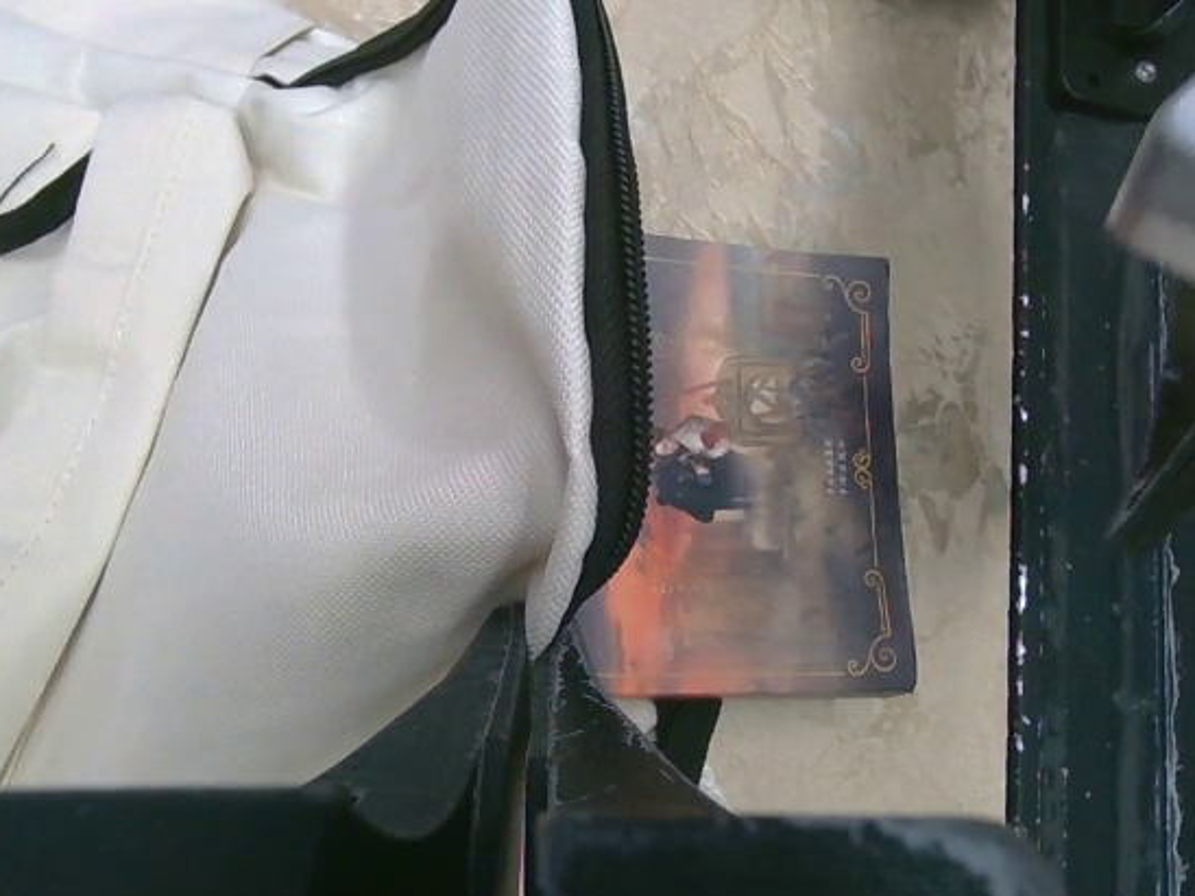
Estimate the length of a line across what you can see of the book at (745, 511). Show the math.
Actual size: about 14.7 cm
Endpoints: (743, 248), (748, 695)
Size in the image = sqrt((748 - 743)^2 + (695 - 248)^2) = 447 px
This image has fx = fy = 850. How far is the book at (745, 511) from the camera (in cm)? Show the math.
Depth = focal length * actual size / size in the image = 850 * 14.7 / 447 = 28.0 cm
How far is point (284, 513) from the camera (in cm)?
18.9
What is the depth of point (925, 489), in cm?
32.1
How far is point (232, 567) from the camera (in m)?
0.195
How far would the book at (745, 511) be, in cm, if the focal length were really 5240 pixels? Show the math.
Depth = focal length * actual size / size in the image = 5240 * 14.7 / 447 = 172.3 cm
